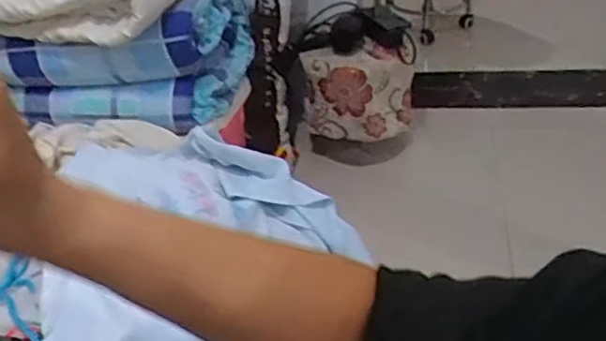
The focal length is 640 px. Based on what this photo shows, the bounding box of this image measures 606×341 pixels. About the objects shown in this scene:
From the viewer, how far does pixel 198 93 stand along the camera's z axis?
137.7cm

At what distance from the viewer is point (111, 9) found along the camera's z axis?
1.233 meters

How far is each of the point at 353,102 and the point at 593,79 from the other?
98.3 centimetres

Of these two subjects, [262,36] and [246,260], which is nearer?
[246,260]

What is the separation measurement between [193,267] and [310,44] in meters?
1.528

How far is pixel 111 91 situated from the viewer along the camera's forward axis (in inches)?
54.35

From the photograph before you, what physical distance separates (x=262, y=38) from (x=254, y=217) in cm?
111.2

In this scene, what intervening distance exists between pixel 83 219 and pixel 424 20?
241.6 centimetres

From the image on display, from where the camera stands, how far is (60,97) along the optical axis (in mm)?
1421

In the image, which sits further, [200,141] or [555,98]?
[555,98]

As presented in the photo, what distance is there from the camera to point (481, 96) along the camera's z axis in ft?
7.174

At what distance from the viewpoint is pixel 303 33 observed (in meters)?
1.892

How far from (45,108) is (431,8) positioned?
164.9 centimetres

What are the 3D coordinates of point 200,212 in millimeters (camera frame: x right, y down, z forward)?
(-123, 50, 761)

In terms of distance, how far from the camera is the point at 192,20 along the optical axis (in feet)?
4.290

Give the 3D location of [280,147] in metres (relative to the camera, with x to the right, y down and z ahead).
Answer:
(-0.071, -0.071, 1.962)

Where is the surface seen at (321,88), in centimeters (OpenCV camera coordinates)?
(5.2, -23.2, 179.6)

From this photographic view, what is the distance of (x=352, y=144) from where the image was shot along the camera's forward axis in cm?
193.2

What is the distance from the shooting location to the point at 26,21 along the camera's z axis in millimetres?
1271

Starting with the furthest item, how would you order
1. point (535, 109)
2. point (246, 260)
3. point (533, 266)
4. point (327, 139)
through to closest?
point (533, 266) → point (535, 109) → point (327, 139) → point (246, 260)

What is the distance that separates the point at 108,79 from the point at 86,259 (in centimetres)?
112.4

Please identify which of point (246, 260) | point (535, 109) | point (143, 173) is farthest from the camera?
point (535, 109)
